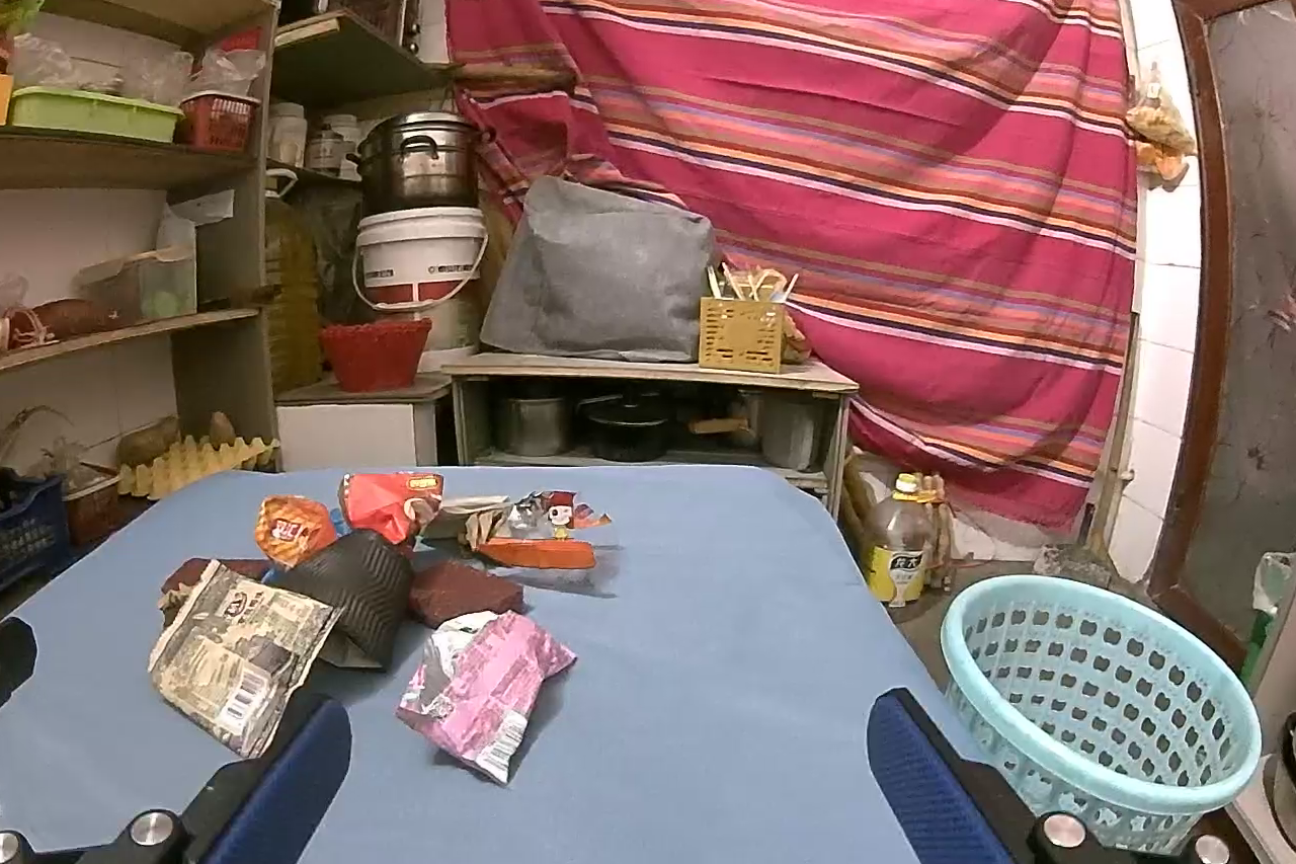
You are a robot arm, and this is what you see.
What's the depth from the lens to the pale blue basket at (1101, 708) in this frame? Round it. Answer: Roughly 38 cm.
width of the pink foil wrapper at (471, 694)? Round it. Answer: Roughly 6 cm.
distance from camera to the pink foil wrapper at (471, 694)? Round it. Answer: Roughly 28 cm.
